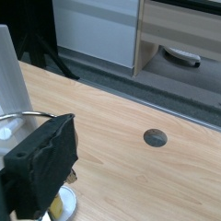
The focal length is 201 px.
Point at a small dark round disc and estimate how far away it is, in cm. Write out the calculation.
Pixel: (154, 137)
Edges: (144, 138), (167, 138)
Span in pixels = 167 - 144 = 23 px
Real span ≈ 4.8 cm
Depth = focal length · real span / span in pixels = 201 · 4.8 / 23 = 41.9 cm
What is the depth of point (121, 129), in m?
0.42
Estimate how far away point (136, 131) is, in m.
0.42
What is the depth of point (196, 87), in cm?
168.1
